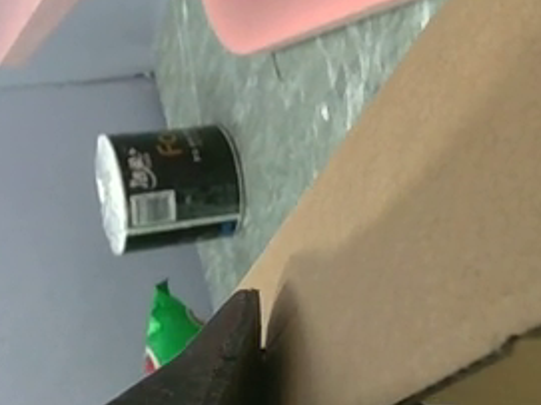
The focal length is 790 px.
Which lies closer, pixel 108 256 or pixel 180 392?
pixel 180 392

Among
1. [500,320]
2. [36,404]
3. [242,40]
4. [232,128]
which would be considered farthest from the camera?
[36,404]

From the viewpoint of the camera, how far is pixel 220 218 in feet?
2.19

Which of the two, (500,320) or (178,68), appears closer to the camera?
(500,320)

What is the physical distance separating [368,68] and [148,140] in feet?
0.84

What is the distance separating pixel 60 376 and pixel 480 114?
2.372ft

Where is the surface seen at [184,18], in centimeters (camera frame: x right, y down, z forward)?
(-8.1, -17.5, 76.0)

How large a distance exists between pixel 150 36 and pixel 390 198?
80.1 centimetres

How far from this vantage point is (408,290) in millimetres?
84

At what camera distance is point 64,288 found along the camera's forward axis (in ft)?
2.59

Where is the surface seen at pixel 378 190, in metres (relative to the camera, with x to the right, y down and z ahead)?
(0.015, -0.002, 0.109)

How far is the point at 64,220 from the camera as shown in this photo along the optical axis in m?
0.82

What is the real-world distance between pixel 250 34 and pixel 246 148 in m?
0.13

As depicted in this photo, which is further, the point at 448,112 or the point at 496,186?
the point at 448,112

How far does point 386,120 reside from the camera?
0.12 m

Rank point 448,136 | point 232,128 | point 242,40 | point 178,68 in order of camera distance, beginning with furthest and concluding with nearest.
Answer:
point 178,68 → point 232,128 → point 242,40 → point 448,136

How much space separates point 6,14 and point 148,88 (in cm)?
51.2

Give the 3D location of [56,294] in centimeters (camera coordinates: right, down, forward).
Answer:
(-21.0, 9.1, 78.3)

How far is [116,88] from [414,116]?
32.72 inches

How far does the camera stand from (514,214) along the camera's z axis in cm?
6.8

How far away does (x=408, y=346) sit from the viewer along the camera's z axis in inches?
3.08

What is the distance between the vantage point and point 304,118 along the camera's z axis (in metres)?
0.55

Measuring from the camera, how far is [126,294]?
2.638ft
